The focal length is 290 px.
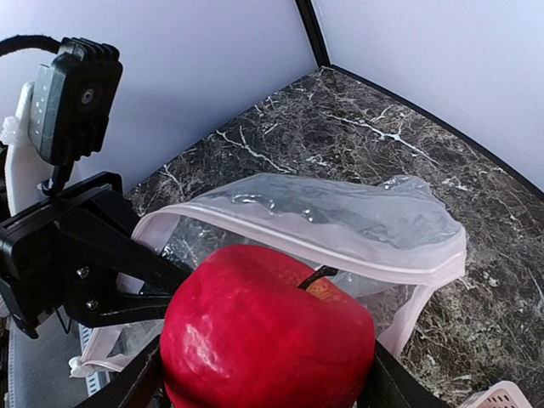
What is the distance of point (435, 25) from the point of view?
1.201ft

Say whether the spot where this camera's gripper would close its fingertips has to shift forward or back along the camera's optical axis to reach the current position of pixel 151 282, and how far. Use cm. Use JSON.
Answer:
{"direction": "forward", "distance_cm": 2.7}

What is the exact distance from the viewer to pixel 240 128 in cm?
68.5

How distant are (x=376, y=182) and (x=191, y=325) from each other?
1.445ft

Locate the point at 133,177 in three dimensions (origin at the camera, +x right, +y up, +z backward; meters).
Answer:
(-0.363, 0.076, -0.755)

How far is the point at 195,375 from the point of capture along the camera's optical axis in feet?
0.208

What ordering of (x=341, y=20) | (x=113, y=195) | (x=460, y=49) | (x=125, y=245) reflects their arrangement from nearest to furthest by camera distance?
(x=125, y=245) < (x=113, y=195) < (x=460, y=49) < (x=341, y=20)

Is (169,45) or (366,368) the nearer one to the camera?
(366,368)

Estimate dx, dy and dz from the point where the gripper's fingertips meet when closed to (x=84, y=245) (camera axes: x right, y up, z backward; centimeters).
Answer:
(-8.0, 3.4, -1.8)

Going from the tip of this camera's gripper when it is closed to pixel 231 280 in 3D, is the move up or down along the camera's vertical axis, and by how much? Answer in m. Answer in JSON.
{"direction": "up", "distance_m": 0.032}

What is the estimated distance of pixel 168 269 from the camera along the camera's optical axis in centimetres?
12.2

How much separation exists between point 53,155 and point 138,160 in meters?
0.685

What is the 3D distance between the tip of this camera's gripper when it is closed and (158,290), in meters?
0.062

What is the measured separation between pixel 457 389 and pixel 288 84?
31.66 inches

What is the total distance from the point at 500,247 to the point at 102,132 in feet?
1.496

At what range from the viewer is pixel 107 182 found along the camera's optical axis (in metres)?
0.168

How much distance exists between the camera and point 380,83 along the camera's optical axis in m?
0.619

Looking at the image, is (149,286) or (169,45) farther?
(169,45)

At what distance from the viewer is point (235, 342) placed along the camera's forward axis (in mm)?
63

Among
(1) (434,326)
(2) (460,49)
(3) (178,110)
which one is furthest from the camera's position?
(3) (178,110)

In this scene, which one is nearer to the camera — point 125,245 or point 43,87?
point 43,87

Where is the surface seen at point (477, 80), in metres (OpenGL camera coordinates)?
(0.349, 0.203, -0.359)

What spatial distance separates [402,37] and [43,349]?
3.404 feet

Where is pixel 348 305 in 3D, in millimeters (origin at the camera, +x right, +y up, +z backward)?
(26, -31, -84)

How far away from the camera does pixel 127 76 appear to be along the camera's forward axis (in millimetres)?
589

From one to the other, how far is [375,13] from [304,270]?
1.952ft

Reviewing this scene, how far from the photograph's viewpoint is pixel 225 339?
0.064 metres
